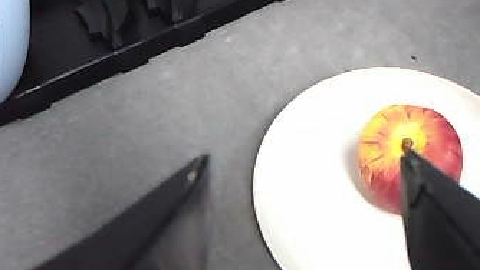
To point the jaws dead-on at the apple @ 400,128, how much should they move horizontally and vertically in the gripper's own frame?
right 62 millimeters, down 139 millimeters
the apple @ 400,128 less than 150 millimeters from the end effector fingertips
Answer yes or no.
no
